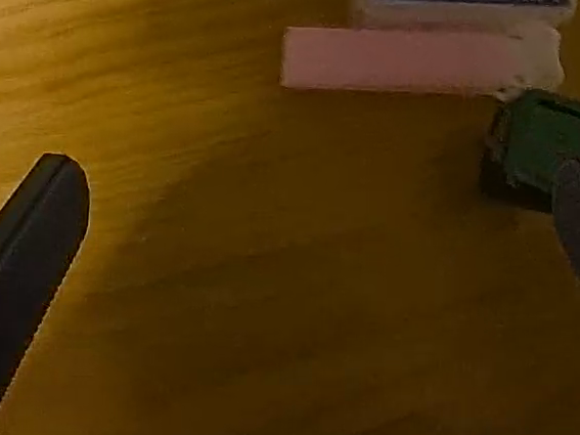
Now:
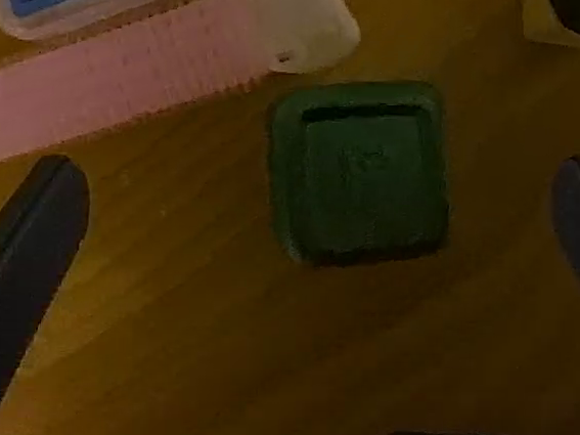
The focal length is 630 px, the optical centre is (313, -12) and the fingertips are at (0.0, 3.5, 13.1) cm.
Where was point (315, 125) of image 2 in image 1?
[540, 107]
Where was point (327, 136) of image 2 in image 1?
[544, 115]
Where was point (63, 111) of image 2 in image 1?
[382, 67]
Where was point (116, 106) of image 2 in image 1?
[420, 76]
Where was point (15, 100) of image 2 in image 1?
[353, 52]
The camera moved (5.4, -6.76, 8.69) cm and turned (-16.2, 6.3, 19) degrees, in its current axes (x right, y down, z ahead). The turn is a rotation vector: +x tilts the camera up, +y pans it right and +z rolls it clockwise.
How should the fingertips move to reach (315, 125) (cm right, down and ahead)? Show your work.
In image 1: (540, 107)
Lens distortion: noticeable, but triangulation still works here
With the camera's turn undone = (540, 107) rotated by (16.2, -6.3, -19) degrees = (462, -137)
Disparity in y = -137 - 125 = -262 px
Pixels from centre = -137 - (-12) = -125 px
Depth = (focal length × move down - pixels from centre × move ahead) / disparity = (630 × (-6.76) - (-125) × 8.69) / (-262) = (-4258.8 - (-1086.25)) / (-262) = -3172.55 / (-262) = 12.1 cm
Right of the camera = (x - centre x) × depth / focal length = (315 - 313) × 12.1 / 630 = 0.0 cm
Down from the camera = (y - centre y) × depth / focal length = (125 - (-12)) × 12.1 / 630 = 2.6 cm
From the fingertips = (right, down, depth) - fingertips = (0.0, 2.6, 12.1) - (0.0, 3.5, 13.1) = (0.0, -0.9, -1.0) cm
Between the fingers? maybe
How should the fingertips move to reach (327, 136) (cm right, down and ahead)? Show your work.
In image 1: (544, 115)
Lens distortion: noticeable, but triangulation still works here
With the camera's turn undone = (544, 115) rotated by (16.2, -6.3, -19) degrees = (467, -131)
Disparity in y = -131 - 136 = -267 px
Pixels from centre = -131 - (-12) = -119 px
Depth = (focal length × move down - pixels from centre × move ahead) / disparity = (630 × (-6.76) - (-119) × 8.69) / (-267) = (-4258.8 - (-1034.11)) / (-267) = -3224.69 / (-267) = 12.1 cm
Right of the camera = (x - centre x) × depth / focal length = (327 - 313) × 12.1 / 630 = 0.3 cm
Down from the camera = (y - centre y) × depth / focal length = (136 - (-12)) × 12.1 / 630 = 2.8 cm
From the fingertips = (right, down, depth) - fingertips = (0.3, 2.8, 12.1) - (0.0, 3.5, 13.1) = (0.3, -0.7, -1.0) cm
Between the fingers? yes
